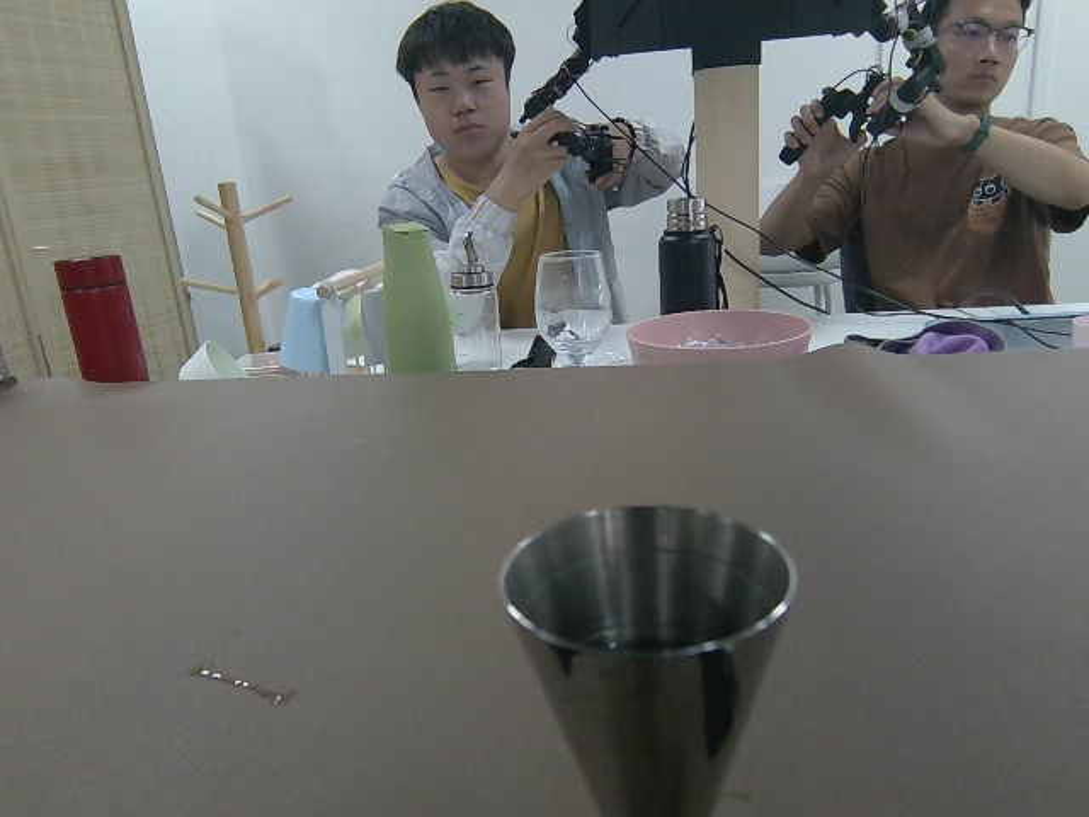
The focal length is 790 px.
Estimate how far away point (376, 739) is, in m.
0.27
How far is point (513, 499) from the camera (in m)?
0.45
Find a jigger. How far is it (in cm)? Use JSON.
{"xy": [649, 611], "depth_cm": 14.9}
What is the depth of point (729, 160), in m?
1.21
